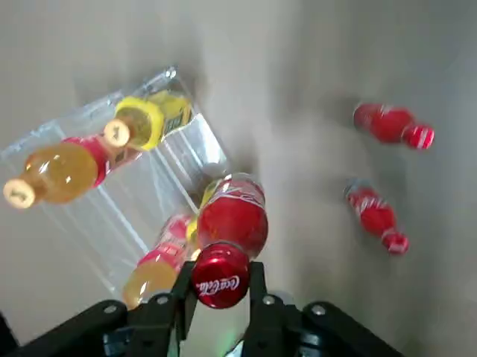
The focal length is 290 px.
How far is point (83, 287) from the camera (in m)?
0.694
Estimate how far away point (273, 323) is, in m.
0.091
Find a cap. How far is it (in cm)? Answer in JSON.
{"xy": [220, 274], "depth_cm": 13.2}
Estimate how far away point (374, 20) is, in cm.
44.1
